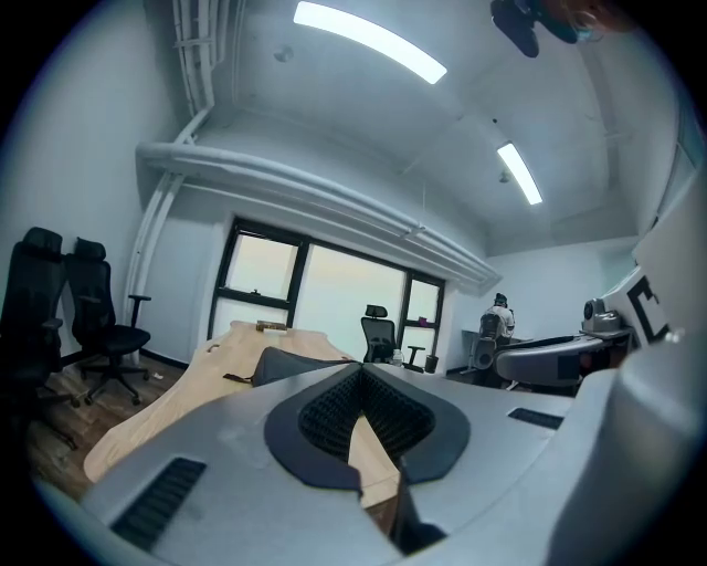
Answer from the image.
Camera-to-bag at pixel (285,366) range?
Approximately 0.47 meters.

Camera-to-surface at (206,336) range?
Approximately 1.37 meters.

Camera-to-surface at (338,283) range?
Approximately 2.11 meters.

